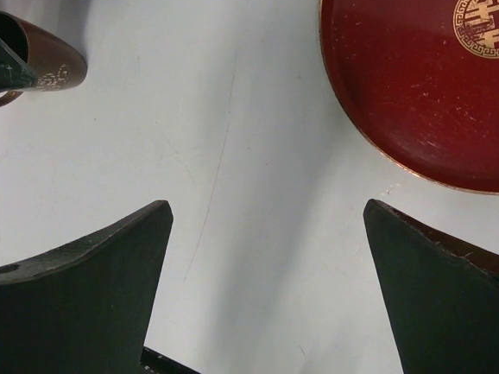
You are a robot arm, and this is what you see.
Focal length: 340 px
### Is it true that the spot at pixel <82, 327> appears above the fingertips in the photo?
No.

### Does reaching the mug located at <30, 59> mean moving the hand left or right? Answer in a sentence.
Horizontally, the mug located at <30, 59> is offset from the gripper to the left.

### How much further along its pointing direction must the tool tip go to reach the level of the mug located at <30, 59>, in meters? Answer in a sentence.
Measured along the approach axis, the fingertips are short of the mug located at <30, 59> by 0.177 m.

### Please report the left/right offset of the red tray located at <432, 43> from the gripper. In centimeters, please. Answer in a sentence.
The lateral offset of the red tray located at <432, 43> from the gripper fingertips is 14.7 cm to the right.

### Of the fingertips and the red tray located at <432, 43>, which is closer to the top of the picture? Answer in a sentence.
The red tray located at <432, 43> is closer to the top edge than the fingertips.

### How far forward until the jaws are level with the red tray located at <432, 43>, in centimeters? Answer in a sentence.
The gripper's remaining advance to be level with the red tray located at <432, 43> is 19.5 cm.

